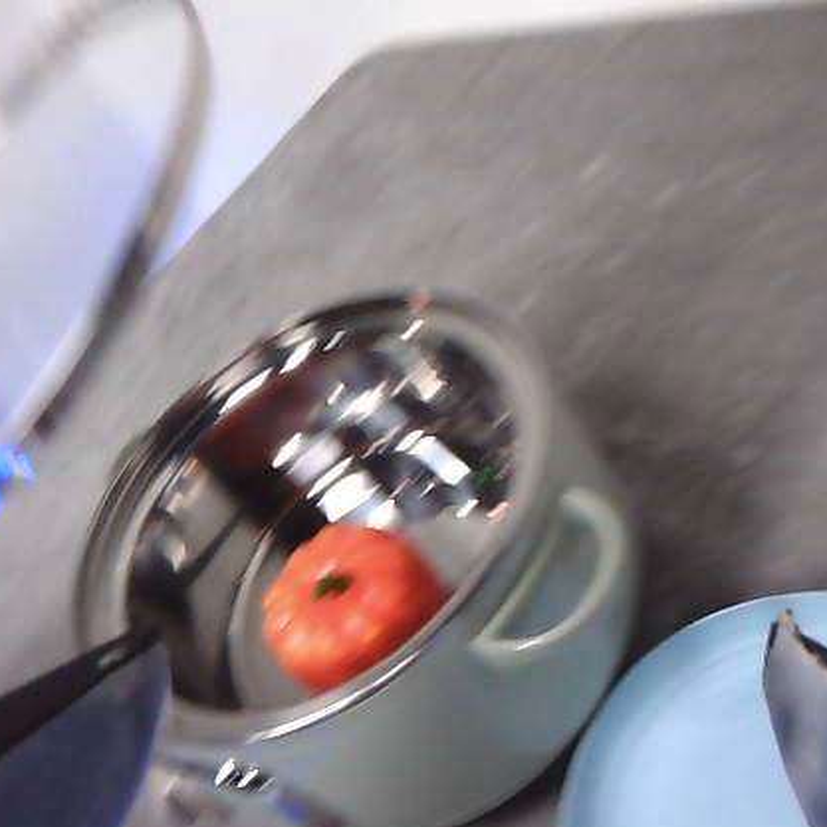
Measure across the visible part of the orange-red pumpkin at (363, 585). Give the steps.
Actual span ≈ 7.7 cm
Opposite edges: (271, 654), (413, 548)
Apparent span = √((413 - 271)² + (654 - 548)²) = 177 px
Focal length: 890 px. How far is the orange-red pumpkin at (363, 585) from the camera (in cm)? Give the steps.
Depth = focal length × actual span / apparent span = 890 × 7.7 / 177 = 38.7 cm
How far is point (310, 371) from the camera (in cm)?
47.2
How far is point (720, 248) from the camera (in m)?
0.558
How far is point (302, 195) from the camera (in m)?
0.862
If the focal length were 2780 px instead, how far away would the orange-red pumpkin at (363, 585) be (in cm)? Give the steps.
Depth = focal length × actual span / apparent span = 2780 × 7.7 / 177 = 120.9 cm
